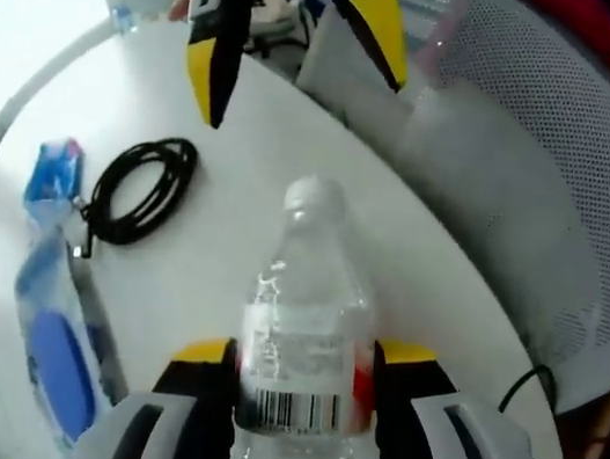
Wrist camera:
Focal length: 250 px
Between the white table at (x=267, y=106) and the surface at (x=147, y=283), the more distant from the lens is the white table at (x=267, y=106).
The photo places the surface at (x=465, y=351) at a depth of 11 cm.
As for the surface at (x=434, y=321) and the surface at (x=434, y=146), the farther away is the surface at (x=434, y=146).
A string stretched from the surface at (x=249, y=341) to the white table at (x=267, y=106) would measure 21 cm.
For the surface at (x=204, y=198) versus the surface at (x=249, y=341), the deeper object is the surface at (x=204, y=198).
The 3D distance between the surface at (x=465, y=351) and the surface at (x=434, y=321) comes to 3 cm.
The camera depth at the surface at (x=394, y=204) is 16 cm.
